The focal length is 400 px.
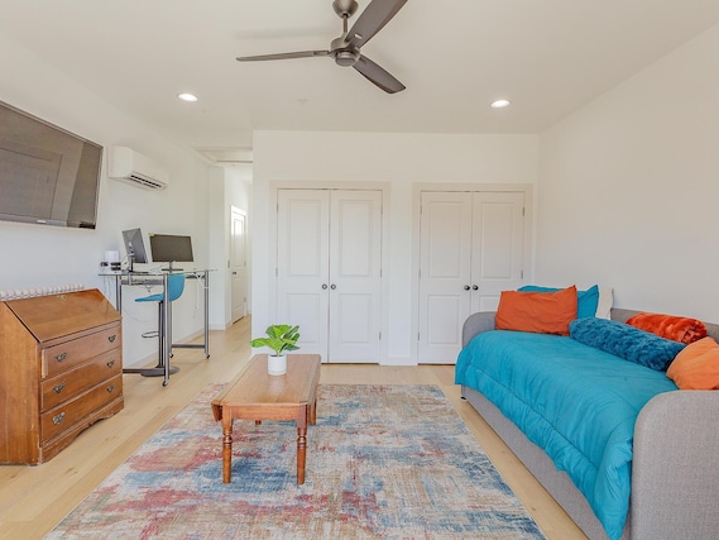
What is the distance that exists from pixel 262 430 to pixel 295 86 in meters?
2.62

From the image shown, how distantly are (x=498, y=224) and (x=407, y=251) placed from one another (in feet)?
3.53

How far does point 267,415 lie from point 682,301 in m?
2.61

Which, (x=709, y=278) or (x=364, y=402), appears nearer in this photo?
(x=709, y=278)

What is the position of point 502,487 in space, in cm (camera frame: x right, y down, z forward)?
(75, 114, 210)

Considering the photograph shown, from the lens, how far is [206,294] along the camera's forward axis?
15.6 ft

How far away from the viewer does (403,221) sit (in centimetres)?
448

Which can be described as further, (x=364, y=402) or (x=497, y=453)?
(x=364, y=402)

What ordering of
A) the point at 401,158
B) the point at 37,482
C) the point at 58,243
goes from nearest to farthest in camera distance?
1. the point at 37,482
2. the point at 58,243
3. the point at 401,158

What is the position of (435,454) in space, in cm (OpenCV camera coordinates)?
(46, 112, 243)

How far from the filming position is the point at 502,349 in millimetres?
2735

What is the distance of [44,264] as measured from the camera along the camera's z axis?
284 cm

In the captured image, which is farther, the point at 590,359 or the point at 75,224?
the point at 75,224

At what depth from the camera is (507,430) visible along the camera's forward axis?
8.34 feet

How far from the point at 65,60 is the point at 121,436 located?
2660 mm

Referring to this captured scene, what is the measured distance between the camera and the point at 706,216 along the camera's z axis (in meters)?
2.39

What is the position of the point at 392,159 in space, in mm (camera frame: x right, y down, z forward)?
(366, -1228, 4449)

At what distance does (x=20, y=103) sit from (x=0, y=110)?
1.68 feet

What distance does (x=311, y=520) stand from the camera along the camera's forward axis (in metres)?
1.80

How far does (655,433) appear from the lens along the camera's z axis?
1.37m

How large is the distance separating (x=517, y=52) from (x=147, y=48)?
2.45 metres

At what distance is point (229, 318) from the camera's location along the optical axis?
673cm

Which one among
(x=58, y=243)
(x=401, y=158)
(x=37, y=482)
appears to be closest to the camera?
(x=37, y=482)
